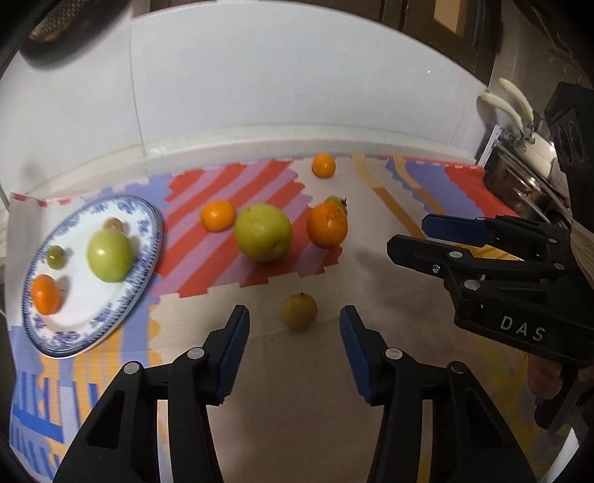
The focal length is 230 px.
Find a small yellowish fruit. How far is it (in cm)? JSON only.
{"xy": [299, 311], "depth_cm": 15.3}
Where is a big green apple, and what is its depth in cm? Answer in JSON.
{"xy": [262, 232], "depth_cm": 17.5}
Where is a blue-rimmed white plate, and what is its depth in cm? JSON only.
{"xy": [148, 237], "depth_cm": 19.3}
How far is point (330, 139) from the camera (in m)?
0.309
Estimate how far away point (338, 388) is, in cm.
13.6
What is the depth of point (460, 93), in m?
0.280
